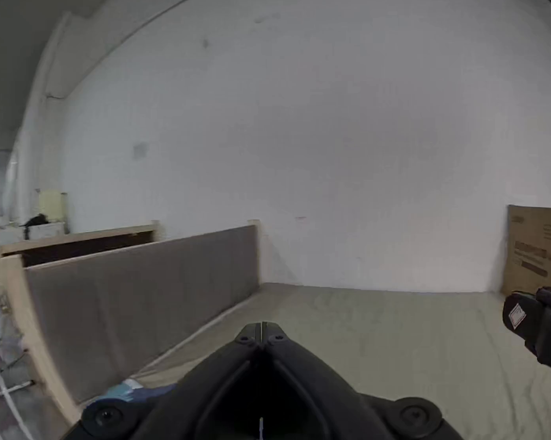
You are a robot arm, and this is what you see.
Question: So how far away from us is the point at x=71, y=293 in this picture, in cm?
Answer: ~33.5 cm

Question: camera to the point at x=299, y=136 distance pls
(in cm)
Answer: ~123.1 cm

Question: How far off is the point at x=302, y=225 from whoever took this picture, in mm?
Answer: ~1260 mm

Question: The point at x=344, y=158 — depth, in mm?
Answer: ~1153 mm

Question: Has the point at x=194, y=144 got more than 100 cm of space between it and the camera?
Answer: yes

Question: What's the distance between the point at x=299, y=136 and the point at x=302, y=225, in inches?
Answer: ~20.1 in

